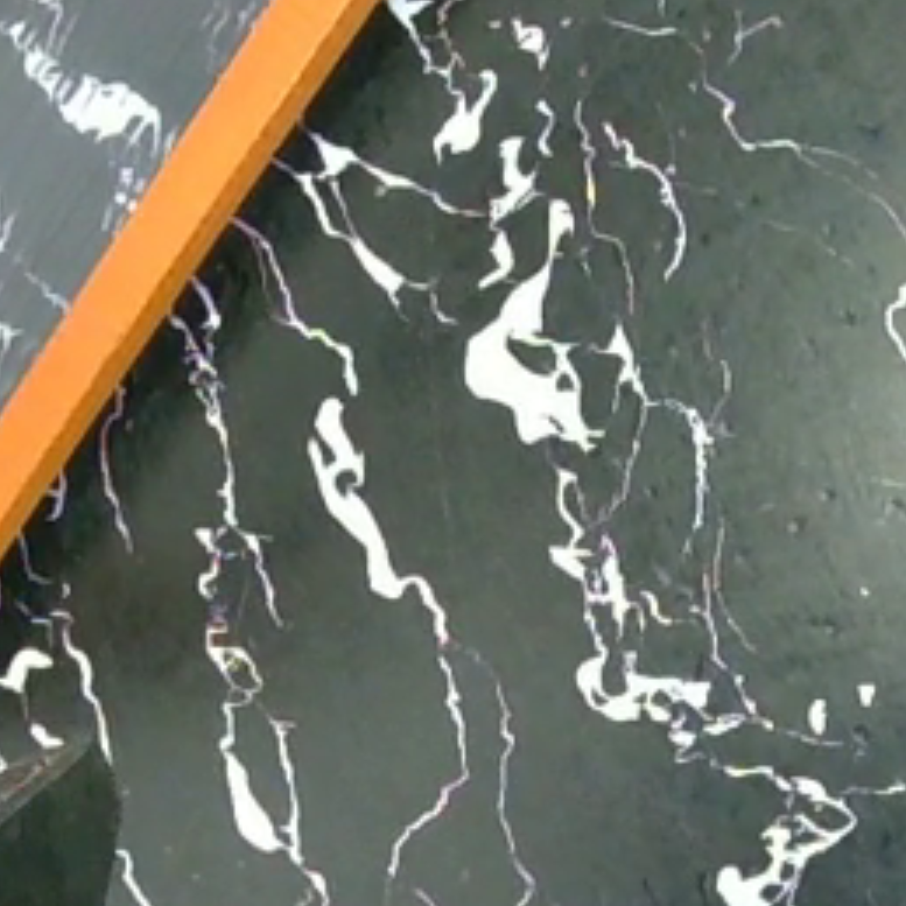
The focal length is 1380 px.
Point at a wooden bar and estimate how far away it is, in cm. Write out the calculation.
Pixel: (288, 26)
Edge pixels: (146, 192), (216, 239)
Size in the image = √((216 - 146)² + (239 - 192)²) = 84 px
True size ≈ 2.1 cm
Distance = focal length × true size / size in the image = 1380 × 2.1 / 84 = 34.5 cm
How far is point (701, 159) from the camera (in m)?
0.31
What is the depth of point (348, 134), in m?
0.34
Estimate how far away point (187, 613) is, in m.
0.36
